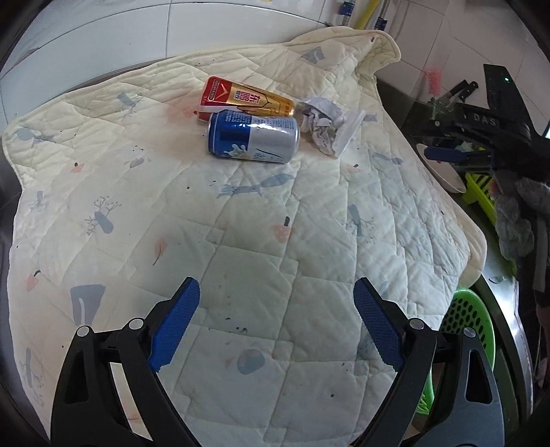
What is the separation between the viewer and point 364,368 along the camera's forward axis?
0.480 feet

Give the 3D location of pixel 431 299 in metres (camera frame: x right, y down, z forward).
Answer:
(0.196, 0.098, 0.202)

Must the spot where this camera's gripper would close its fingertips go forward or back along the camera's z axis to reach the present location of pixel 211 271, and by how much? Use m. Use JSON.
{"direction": "forward", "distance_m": 0.046}

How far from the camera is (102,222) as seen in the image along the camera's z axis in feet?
0.566

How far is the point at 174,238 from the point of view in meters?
0.186

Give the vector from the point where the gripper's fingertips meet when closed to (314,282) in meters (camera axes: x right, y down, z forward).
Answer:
(0.035, 0.021, 0.061)

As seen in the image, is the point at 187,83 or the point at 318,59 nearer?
the point at 187,83

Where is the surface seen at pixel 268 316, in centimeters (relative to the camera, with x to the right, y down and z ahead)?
(-0.7, 7.9, 16.4)

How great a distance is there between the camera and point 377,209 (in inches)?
10.78

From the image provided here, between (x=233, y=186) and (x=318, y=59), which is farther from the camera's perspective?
(x=318, y=59)

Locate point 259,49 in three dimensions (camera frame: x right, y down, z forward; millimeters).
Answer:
(-32, -323, 299)

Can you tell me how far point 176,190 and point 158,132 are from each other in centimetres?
13.6

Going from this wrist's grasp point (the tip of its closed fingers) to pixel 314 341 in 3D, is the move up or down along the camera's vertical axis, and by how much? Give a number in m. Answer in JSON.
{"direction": "down", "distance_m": 0.066}

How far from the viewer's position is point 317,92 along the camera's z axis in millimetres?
331

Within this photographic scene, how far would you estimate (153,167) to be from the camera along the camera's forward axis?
233 mm

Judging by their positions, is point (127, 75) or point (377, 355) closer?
point (377, 355)

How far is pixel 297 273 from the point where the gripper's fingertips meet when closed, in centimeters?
6.7

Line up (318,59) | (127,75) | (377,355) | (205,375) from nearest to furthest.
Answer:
(205,375) → (377,355) → (127,75) → (318,59)

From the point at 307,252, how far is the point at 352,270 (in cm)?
5.2

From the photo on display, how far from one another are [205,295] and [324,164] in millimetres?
246

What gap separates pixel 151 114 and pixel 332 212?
314 millimetres

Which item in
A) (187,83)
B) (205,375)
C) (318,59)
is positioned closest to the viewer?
(205,375)

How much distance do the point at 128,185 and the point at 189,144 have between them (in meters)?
0.107

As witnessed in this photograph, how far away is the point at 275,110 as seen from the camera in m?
0.284

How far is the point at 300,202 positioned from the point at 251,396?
20.9 centimetres

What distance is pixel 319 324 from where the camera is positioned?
0.167m

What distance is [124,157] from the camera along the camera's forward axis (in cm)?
23.3
